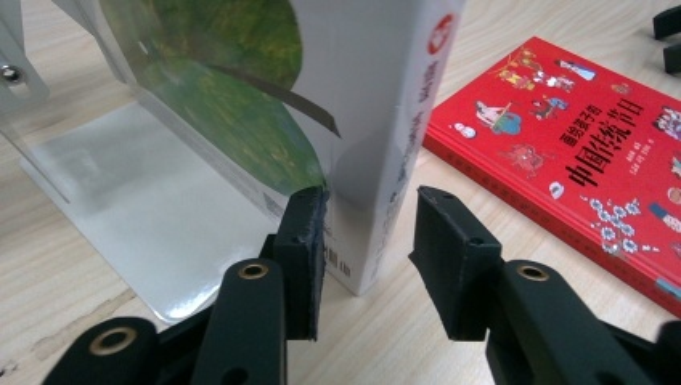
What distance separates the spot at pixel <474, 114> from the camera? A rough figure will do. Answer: About 22 cm.
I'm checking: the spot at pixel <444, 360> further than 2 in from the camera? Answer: Yes.
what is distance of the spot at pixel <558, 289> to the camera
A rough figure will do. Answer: Depth: 6 cm.
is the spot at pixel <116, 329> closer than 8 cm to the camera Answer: Yes.
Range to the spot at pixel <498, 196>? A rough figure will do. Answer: Somewhere near 19 cm.
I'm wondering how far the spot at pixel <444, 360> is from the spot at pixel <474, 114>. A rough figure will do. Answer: 15 cm
